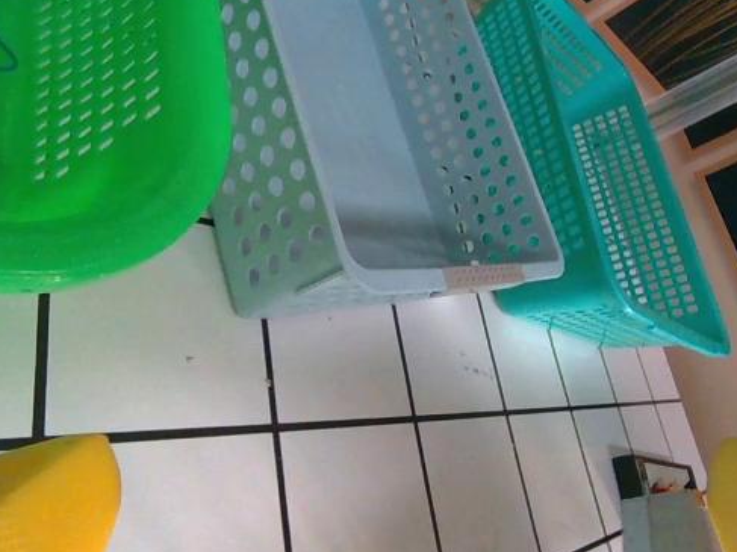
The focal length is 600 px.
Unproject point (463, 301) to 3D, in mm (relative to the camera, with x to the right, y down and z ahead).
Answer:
(70, 18, 433)

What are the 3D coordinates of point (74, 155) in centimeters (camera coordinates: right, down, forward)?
(-10.3, -4.3, 21.3)

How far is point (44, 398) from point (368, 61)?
0.334 metres

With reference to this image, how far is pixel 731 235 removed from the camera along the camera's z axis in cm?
74.4

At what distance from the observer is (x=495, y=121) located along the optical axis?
0.406 metres

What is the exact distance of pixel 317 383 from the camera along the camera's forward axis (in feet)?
1.015

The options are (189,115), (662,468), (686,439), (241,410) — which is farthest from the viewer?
(686,439)

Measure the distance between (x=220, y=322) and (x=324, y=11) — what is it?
0.880ft

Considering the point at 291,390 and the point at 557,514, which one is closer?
the point at 291,390

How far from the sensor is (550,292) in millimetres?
424

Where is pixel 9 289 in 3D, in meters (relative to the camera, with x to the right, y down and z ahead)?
(-0.079, 0.003, 0.136)

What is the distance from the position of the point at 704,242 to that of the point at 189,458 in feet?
2.433

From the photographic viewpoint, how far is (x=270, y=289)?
26.6 centimetres

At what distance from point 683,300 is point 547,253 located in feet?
0.856

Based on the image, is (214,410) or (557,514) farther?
(557,514)

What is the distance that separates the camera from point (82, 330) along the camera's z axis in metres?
0.235

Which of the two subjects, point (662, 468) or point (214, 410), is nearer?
point (214, 410)

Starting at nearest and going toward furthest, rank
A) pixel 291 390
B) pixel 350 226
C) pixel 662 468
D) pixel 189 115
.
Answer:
1. pixel 189 115
2. pixel 291 390
3. pixel 350 226
4. pixel 662 468

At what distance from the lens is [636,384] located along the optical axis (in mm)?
612

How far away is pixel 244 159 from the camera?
27.2cm

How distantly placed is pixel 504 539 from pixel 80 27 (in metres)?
0.352

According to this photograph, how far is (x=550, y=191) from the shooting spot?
0.429m

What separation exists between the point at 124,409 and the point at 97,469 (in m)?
0.155
